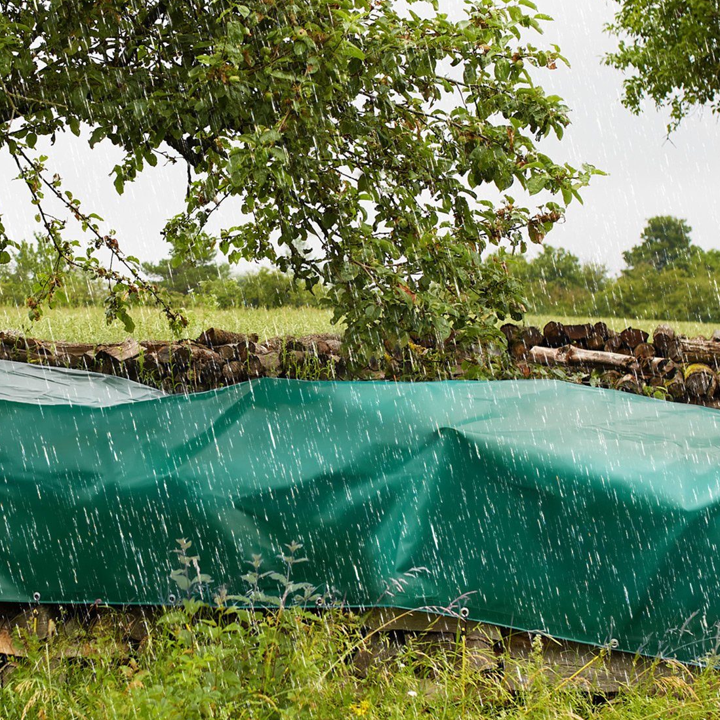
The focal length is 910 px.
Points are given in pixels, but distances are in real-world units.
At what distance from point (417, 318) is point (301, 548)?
135cm

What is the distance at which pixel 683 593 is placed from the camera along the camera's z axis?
4.22 metres

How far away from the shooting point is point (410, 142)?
537 cm

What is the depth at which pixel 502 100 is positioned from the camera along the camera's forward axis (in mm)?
5083

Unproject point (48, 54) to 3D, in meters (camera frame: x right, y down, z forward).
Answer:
(-1.92, -1.88, 5.68)

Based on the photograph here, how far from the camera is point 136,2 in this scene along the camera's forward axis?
5515 millimetres

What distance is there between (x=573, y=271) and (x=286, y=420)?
53.2 m

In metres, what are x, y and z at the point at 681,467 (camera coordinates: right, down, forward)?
(1.54, 0.52, 4.38)

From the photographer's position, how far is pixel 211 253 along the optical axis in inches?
269

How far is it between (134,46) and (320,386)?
2.58m

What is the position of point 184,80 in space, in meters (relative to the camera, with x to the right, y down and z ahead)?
(-1.05, -1.66, 5.49)

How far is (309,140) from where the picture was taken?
16.7 feet

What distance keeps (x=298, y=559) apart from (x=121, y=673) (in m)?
1.04

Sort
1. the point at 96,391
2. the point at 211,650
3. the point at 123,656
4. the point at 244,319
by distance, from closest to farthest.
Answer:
1. the point at 211,650
2. the point at 123,656
3. the point at 96,391
4. the point at 244,319

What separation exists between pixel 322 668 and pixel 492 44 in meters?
3.42

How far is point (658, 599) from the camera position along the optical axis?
13.9 feet

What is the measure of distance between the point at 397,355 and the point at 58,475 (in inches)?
88.2

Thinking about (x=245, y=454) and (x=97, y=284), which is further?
(x=97, y=284)

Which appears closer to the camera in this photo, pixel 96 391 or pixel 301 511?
pixel 301 511

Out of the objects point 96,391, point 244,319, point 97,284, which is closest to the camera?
point 96,391

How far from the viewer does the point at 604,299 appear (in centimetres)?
5367

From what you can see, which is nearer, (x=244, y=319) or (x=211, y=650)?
(x=211, y=650)

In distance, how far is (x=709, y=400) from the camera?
303 inches
